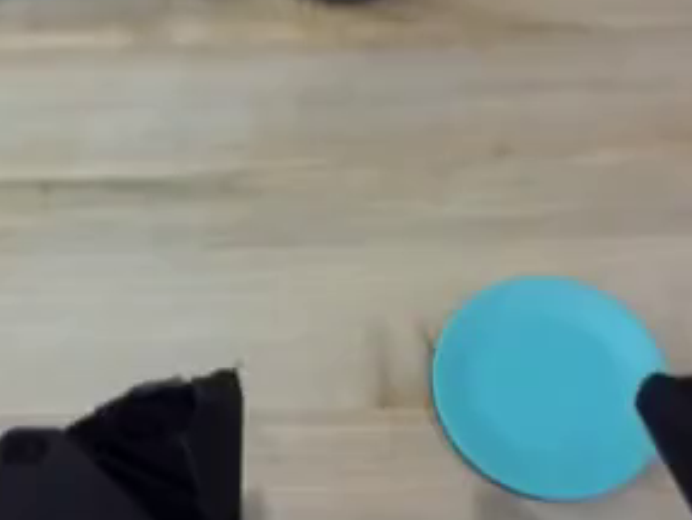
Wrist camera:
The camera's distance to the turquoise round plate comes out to 440 mm.
